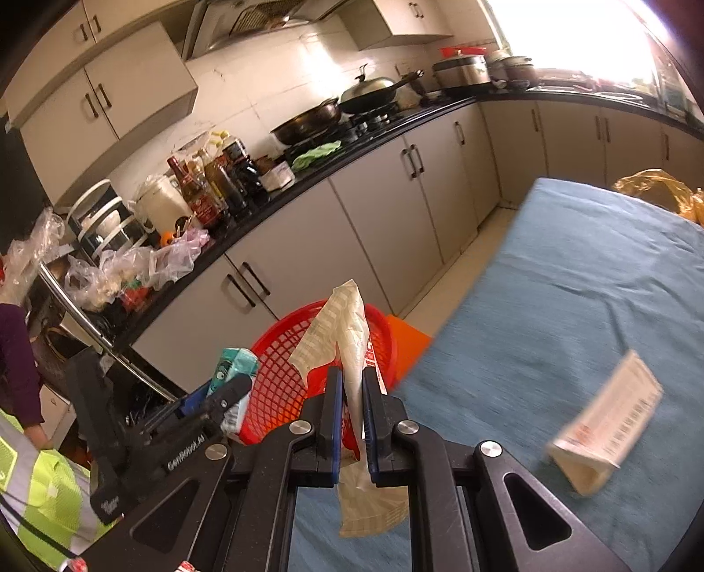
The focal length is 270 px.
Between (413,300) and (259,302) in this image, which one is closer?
(259,302)

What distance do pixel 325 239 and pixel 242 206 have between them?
286mm

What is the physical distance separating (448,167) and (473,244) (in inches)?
19.66

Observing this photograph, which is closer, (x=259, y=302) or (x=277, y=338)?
(x=277, y=338)

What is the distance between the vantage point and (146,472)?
0.10 m

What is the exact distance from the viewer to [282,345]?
365 millimetres

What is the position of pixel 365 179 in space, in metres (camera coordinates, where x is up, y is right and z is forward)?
(0.427, 0.064, 0.855)

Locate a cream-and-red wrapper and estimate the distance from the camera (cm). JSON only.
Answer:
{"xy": [348, 335], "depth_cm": 12.7}

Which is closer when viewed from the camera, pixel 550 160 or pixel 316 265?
pixel 316 265

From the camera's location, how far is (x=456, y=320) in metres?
0.25

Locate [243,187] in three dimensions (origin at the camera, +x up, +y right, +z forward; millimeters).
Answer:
(386, -342, 788)

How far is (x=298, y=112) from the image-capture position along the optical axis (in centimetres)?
110.4

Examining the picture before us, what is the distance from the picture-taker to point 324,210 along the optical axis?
808 mm

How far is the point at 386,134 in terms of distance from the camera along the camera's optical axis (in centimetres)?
83.6

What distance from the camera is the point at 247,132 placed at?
1005 millimetres

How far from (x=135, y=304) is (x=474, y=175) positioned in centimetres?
161.2

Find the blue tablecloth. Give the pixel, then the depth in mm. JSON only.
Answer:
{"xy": [572, 286], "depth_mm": 205}

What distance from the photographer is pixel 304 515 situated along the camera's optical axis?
0.17 metres

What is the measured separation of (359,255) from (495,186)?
44.98 inches
